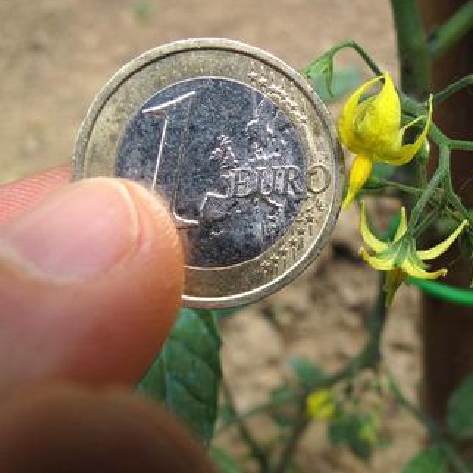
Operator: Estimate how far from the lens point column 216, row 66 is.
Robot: Point column 216, row 66 sits about 4.7 in away.
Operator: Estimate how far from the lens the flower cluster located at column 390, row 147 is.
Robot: The flower cluster located at column 390, row 147 sits about 4.4 in away.
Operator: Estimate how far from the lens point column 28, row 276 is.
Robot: Point column 28, row 276 sits about 4.2 in away.
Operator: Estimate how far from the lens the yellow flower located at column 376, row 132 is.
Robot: The yellow flower located at column 376, row 132 sits about 4.4 in away.
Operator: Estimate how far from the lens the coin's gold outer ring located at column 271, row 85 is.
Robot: The coin's gold outer ring located at column 271, row 85 sits about 4.7 in away.
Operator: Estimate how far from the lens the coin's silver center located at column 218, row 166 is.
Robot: The coin's silver center located at column 218, row 166 sits about 4.7 in away.
